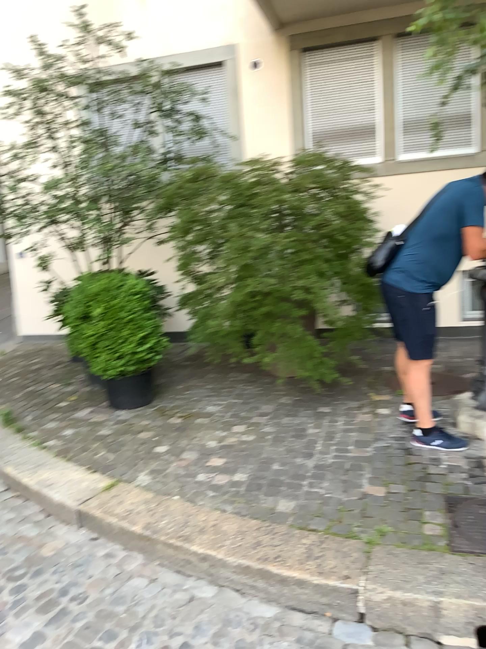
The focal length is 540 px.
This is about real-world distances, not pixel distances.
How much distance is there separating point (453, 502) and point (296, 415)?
4.69 ft

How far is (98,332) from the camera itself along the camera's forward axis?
13.2 feet

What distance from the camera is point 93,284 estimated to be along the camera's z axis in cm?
411

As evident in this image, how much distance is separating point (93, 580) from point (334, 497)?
120cm

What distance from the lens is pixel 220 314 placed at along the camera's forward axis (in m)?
4.29

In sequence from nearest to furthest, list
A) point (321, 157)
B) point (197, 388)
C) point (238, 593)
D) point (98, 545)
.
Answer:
1. point (238, 593)
2. point (98, 545)
3. point (321, 157)
4. point (197, 388)

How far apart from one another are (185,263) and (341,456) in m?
2.10

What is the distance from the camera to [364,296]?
4.11 metres

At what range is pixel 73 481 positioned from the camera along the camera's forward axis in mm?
3102

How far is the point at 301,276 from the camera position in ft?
13.0

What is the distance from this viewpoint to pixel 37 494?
312cm

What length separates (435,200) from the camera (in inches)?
116

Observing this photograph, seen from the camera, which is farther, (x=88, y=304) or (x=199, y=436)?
(x=88, y=304)

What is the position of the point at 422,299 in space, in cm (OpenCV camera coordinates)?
(98, -13, 297)

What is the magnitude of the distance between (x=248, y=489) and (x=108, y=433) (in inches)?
52.1

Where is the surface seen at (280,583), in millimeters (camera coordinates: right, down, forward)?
(155, 1090, 2266)

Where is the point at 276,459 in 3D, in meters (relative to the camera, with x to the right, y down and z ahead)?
(0.19, 0.81, 3.20)

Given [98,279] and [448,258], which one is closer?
[448,258]

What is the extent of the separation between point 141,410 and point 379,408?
1.79 m

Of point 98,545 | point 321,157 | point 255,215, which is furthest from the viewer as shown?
point 321,157

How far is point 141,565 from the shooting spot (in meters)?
2.51

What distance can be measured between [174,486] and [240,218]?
201cm

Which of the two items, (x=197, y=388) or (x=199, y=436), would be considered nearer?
(x=199, y=436)
